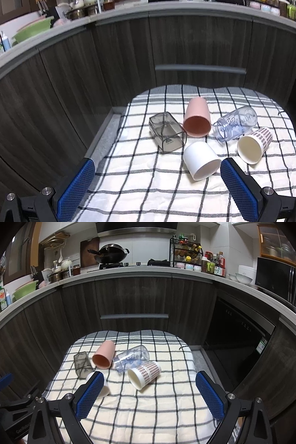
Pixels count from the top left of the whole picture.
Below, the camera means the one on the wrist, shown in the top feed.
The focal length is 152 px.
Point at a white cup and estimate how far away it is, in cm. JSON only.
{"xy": [201, 160], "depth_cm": 26.8}
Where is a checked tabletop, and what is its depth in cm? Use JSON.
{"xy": [134, 220], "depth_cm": 23.8}
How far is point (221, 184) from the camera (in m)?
0.277
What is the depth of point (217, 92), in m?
0.539
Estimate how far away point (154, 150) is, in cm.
36.9
